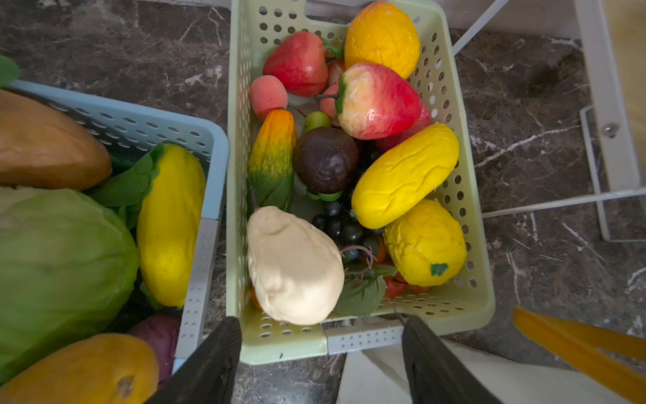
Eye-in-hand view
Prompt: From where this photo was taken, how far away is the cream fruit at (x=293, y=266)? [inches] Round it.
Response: Roughly 6 inches

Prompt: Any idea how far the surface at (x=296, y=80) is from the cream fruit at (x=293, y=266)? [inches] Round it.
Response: Roughly 7 inches

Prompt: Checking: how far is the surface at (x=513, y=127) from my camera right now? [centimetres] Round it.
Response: Roughly 34 centimetres

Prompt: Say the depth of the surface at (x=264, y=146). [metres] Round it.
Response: Roughly 0.21 metres

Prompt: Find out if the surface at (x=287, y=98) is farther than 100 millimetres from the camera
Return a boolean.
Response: True

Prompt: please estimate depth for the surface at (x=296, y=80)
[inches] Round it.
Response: Roughly 9 inches

